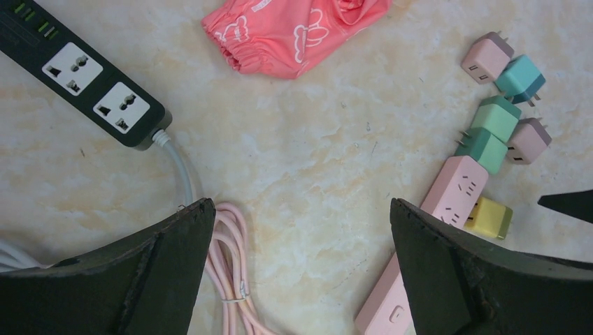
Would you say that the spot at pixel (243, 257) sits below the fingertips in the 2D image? yes
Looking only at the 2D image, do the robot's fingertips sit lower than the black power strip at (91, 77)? yes
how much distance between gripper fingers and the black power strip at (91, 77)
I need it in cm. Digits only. 23.0
